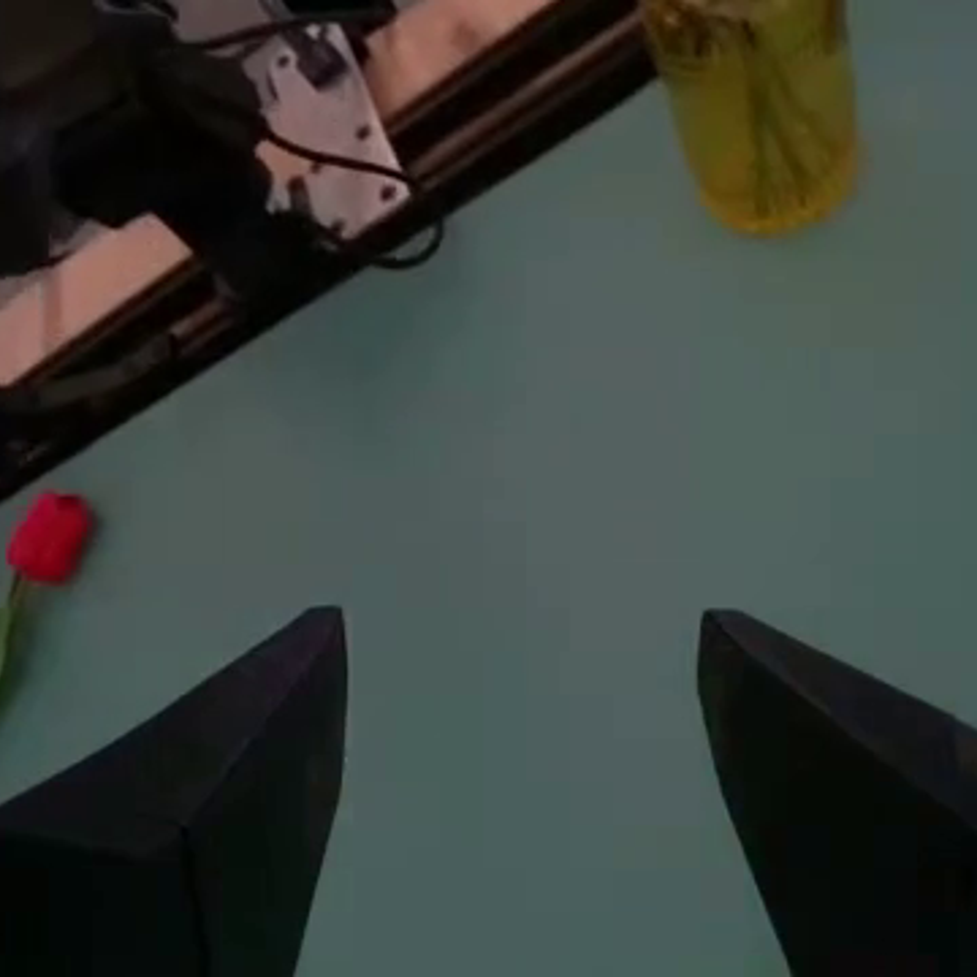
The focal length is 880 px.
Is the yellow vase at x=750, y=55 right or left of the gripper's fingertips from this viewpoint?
Right
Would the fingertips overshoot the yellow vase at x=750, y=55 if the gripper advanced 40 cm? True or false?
True
